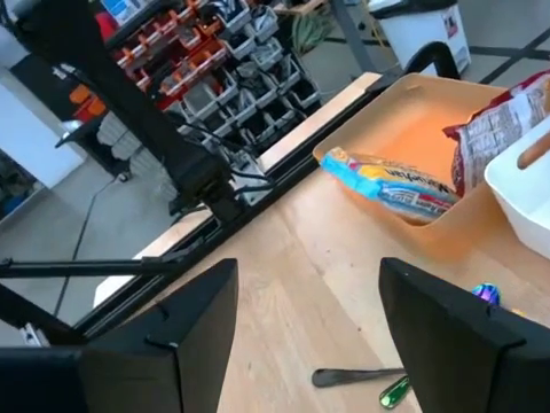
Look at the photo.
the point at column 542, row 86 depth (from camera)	29.8 centimetres
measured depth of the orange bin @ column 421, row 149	50.8 centimetres
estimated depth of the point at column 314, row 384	35.4 centimetres
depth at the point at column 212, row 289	8.1 centimetres
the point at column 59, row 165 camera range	520.5 centimetres
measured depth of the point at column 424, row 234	33.6 centimetres
